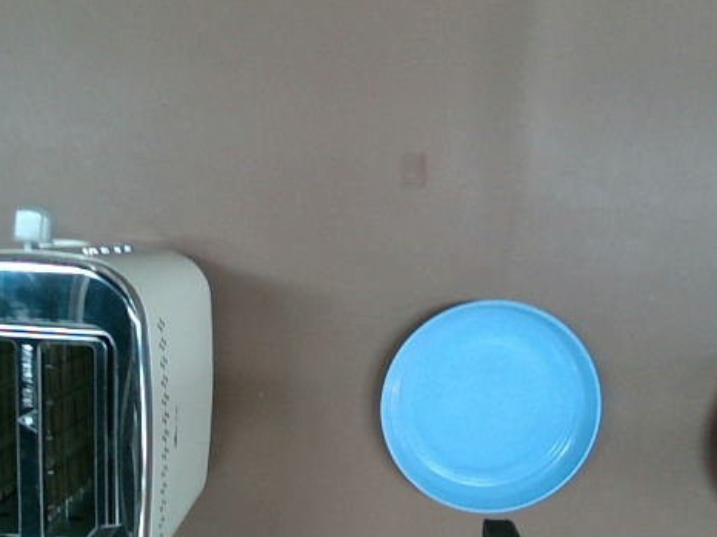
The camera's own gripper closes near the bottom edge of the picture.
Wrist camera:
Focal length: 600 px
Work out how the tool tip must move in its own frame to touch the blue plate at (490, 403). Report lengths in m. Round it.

Right 0.14 m, then down 0.06 m, then forward 0.39 m

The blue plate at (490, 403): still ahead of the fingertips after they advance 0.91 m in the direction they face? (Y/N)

N

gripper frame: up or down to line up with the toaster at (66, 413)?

Down

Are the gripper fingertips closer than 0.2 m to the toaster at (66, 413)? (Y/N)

N

